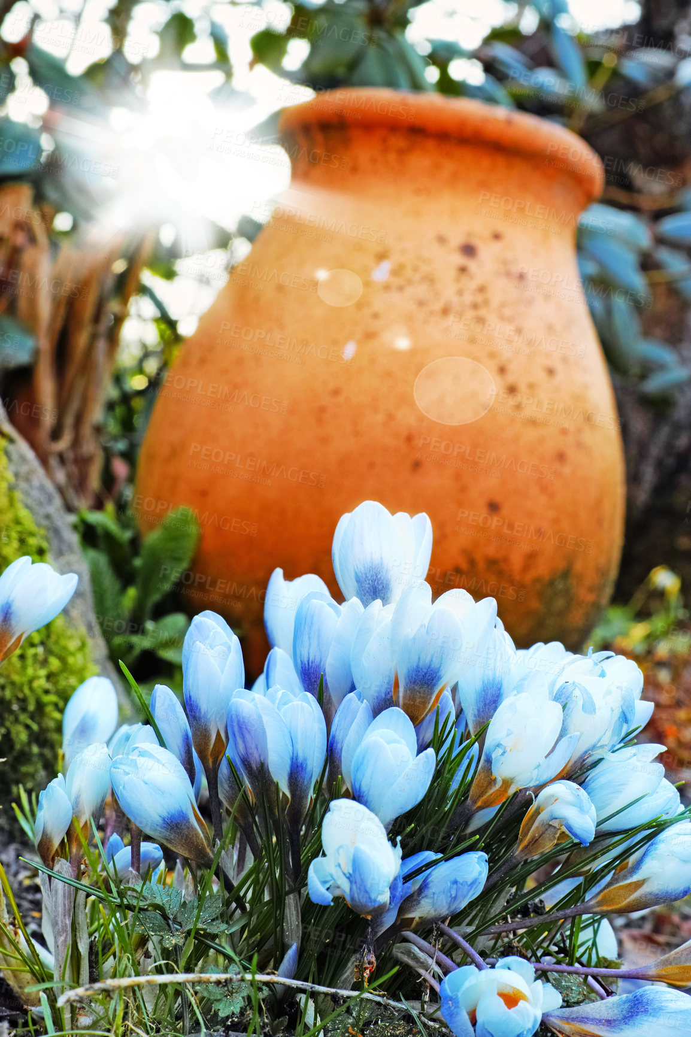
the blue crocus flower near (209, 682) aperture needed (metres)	0.02
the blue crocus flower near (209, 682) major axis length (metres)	0.05
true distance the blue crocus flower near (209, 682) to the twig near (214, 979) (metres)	0.08
